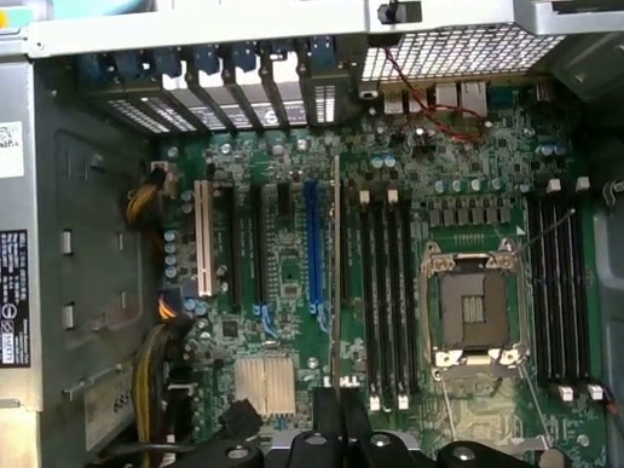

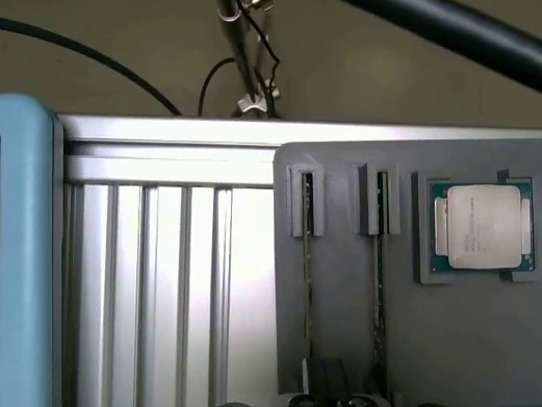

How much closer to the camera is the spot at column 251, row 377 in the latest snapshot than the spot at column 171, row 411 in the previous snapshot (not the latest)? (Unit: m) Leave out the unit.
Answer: 0.128
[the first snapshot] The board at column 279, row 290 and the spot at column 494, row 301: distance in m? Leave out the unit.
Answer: 0.160
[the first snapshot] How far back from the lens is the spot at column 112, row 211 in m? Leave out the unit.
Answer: 0.296
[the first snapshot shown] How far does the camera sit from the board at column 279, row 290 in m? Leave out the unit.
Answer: 0.363
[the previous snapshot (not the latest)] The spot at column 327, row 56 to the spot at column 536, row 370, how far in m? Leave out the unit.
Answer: 0.273
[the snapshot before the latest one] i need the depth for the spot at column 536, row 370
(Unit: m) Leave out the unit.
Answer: 0.355
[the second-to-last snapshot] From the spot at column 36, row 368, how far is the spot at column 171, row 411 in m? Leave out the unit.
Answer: 0.146
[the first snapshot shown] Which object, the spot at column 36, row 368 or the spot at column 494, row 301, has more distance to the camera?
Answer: spot at column 494, row 301
